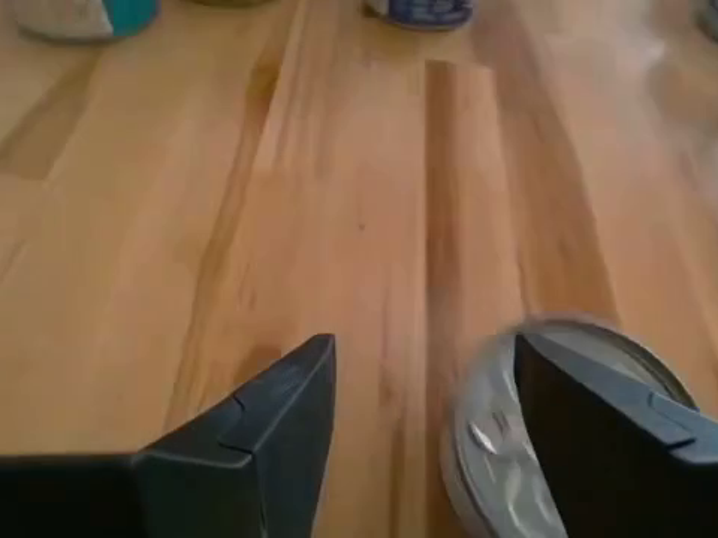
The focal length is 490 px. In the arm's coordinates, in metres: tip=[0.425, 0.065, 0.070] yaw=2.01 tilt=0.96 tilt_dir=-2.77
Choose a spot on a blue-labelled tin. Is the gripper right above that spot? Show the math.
Blue-labelled tin: pixel (63, 29)
Where the gripper would land: (391, 447)
Gap right in the image ~ -0.192 m
Gap up in the image ~ 0.225 m
Image right, in the arm's axes = (cos(yaw), sin(yaw)) = (cos(2.01), sin(2.01)) = (-0.425, 0.905)
Image up, in the arm's axes = (-sin(yaw), cos(yaw)) = (-0.905, -0.425)
Move = gap right * image right + gap up * image up = -0.192 * (-0.425, 0.905) + 0.225 * (-0.905, -0.425) = (-0.122, -0.269) m
Goal = tip + move = (0.425, 0.065) + (-0.122, -0.269) = (0.303, -0.204) m
Length of the move = sqrt((-0.122)**2 + (-0.269)**2) = 0.295 m
Lined up (within 0.02 m)? 0.295 >= 0.02, so no
